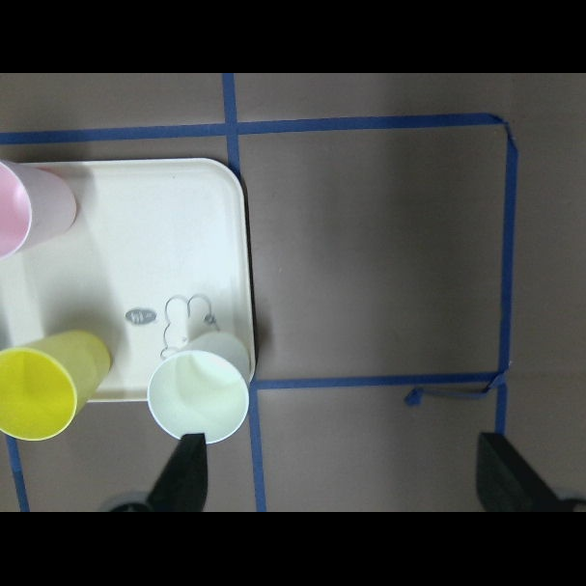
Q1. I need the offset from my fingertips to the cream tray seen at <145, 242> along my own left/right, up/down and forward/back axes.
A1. 16.2cm to the left, then 6.6cm up, then 24.6cm forward.

